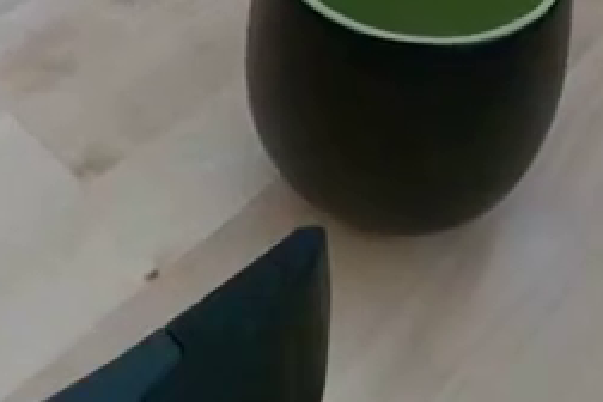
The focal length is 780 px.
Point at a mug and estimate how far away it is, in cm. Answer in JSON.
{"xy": [439, 10], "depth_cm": 26.8}
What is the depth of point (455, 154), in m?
0.220
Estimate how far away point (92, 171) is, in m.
0.280
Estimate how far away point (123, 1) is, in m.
0.335
